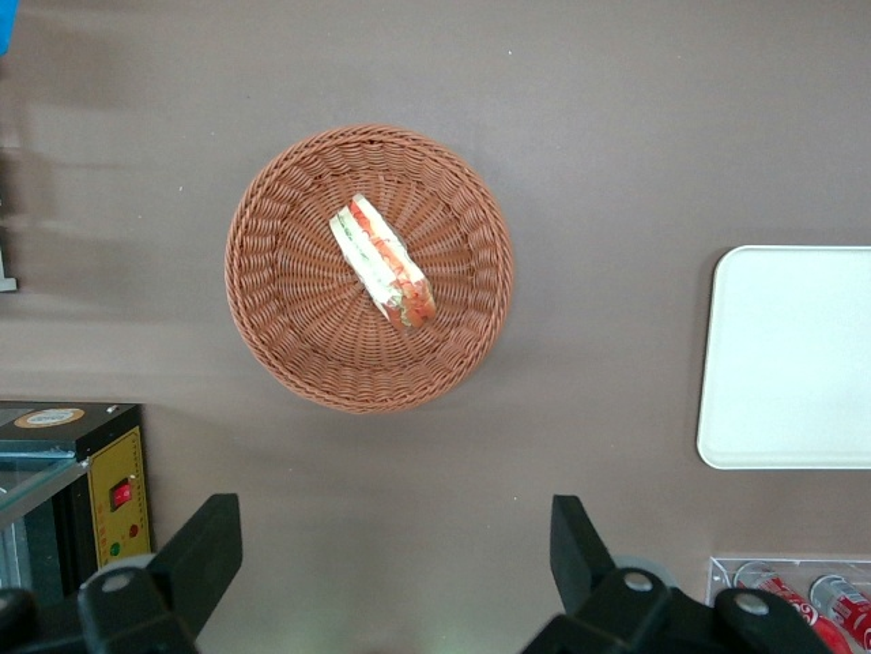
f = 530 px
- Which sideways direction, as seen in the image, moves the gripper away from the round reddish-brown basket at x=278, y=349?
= right
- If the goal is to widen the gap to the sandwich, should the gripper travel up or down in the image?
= down
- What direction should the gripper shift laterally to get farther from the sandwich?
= right
